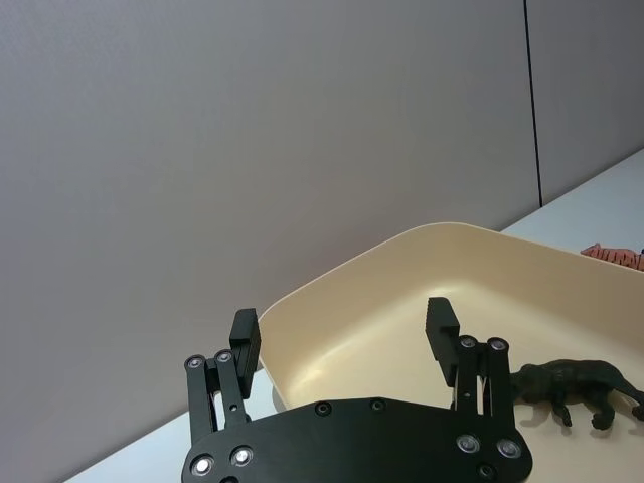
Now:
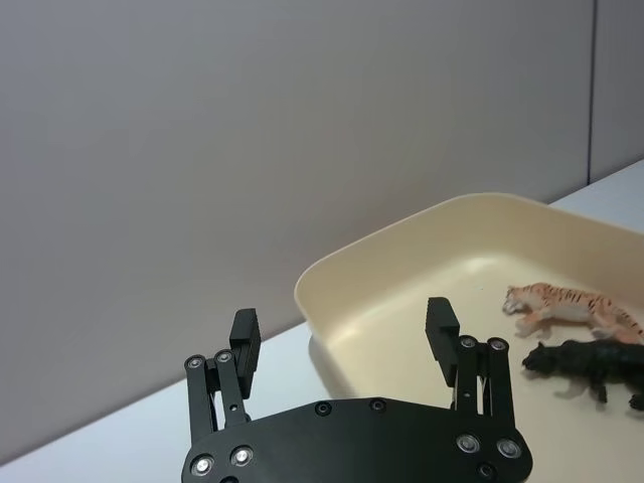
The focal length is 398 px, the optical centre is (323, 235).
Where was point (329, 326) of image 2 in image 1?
[292, 368]
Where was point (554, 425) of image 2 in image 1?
hidden
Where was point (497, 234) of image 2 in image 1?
[455, 263]
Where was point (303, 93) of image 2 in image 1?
[253, 135]
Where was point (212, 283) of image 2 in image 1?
[168, 332]
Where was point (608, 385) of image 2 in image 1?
[569, 407]
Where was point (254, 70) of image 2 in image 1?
[202, 115]
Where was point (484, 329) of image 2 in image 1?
hidden
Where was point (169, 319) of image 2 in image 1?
[122, 374]
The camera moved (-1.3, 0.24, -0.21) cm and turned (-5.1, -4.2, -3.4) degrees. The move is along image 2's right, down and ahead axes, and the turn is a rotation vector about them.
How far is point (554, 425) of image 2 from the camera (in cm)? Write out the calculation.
Match in image 1: hidden, so can't triangulate
Estimated depth ~ 25.8 cm
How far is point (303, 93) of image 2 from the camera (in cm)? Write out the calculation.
Match in image 1: (253, 135)
Lens distortion: small
Corrected for the turn = (253, 135) rotated by (5.1, 4.2, 3.4) degrees = (288, 94)
Disparity in x = 288 - 303 = -15 px
Pixels from centre = 288 - 323 = -35 px
Depth = (focal length * move right - pixels from centre * move ahead) / disparity = (398 * (-1.3) - (-35) * (-0.21)) / (-15) = (-517.4 - 7.35) / (-15) = -524.75 / (-15) = 35.0 cm
